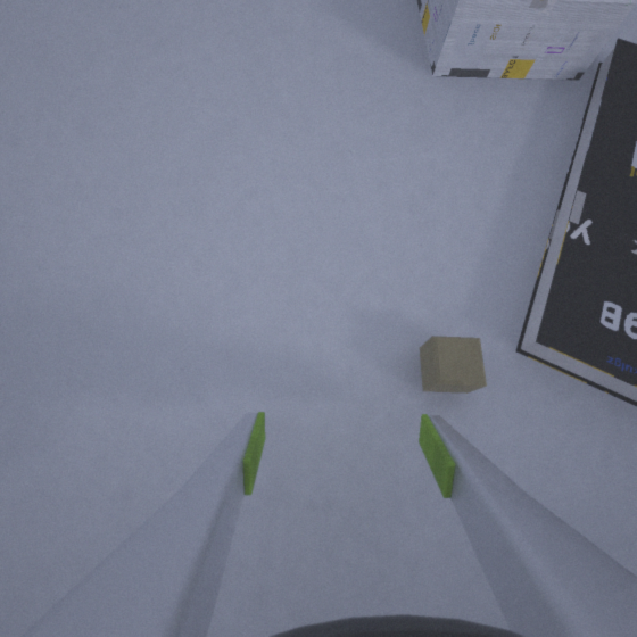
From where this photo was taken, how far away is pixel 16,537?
5.2 in
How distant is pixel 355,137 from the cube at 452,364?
5.9 in
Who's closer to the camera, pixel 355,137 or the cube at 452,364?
The cube at 452,364
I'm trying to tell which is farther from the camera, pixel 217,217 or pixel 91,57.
Pixel 91,57
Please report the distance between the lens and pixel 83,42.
9.2 in
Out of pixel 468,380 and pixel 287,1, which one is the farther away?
Pixel 287,1
